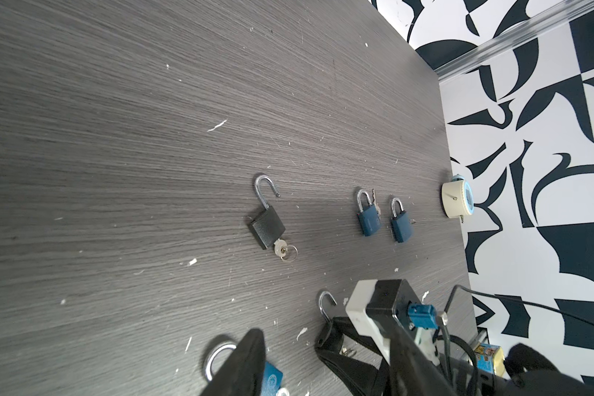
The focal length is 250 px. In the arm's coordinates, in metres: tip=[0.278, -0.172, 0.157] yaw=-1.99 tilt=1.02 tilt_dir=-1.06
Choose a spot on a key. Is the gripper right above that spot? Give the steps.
Key: pixel (282, 250)
Spot straight below the gripper: (191, 311)
Gap right in the picture: about 0.081 m
Gap up in the picture: about 0.049 m
Picture right, in the arm's axes = (cos(yaw), sin(yaw)) = (cos(-1.99), sin(-1.99)) = (-0.407, -0.913)
Picture up, in the arm's axes = (-sin(yaw), cos(yaw)) = (0.913, -0.407)
Move = gap right * picture right + gap up * picture up = 0.081 * (-0.407, -0.913) + 0.049 * (0.913, -0.407) = (0.012, -0.094) m
Target = tip + move = (0.278, -0.172) + (0.012, -0.094) = (0.290, -0.266) m
Distance to move = sqrt(0.012^2 + (-0.094)^2) = 0.095 m
Lined up (within 0.02 m)? 0.095 >= 0.02, so no
